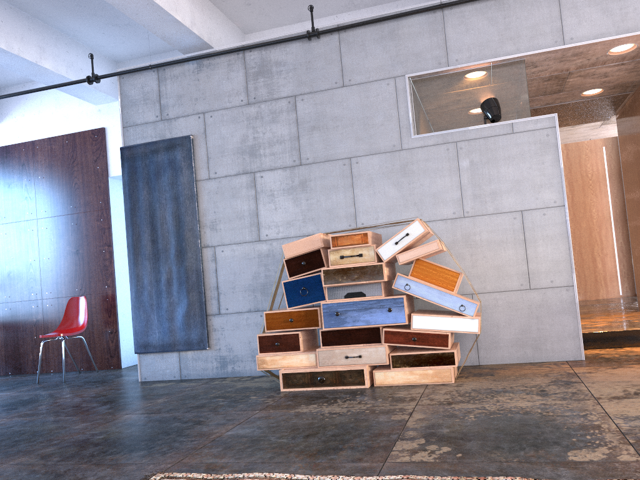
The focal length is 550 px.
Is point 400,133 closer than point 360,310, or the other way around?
point 360,310

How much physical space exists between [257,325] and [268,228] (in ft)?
3.19

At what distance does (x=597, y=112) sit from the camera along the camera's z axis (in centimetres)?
710

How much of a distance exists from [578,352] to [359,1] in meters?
4.37

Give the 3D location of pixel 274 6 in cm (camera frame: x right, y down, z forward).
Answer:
(-78, -273, 616)

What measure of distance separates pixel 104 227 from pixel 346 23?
410 cm

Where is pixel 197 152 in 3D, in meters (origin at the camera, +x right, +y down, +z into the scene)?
(-1.51, -1.03, 5.74)

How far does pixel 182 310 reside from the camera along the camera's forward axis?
18.6 feet

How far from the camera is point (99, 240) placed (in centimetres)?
722

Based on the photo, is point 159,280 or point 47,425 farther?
point 159,280

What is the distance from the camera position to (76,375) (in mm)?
6788

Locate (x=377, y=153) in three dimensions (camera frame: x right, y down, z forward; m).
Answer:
(0.32, -0.93, 5.24)

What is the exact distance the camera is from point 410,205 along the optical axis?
5.14m

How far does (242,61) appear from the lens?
563cm

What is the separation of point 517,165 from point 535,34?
116 centimetres

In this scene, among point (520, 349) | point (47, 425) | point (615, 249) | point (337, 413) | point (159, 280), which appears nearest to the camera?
point (337, 413)

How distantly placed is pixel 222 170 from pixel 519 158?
114 inches

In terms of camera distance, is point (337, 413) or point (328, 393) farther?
point (328, 393)

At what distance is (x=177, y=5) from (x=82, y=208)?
3285 mm

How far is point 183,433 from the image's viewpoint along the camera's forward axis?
3.48 m

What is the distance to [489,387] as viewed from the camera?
157 inches

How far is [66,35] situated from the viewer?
6.38m

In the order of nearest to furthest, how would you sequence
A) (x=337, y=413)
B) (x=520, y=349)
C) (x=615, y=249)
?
1. (x=337, y=413)
2. (x=520, y=349)
3. (x=615, y=249)
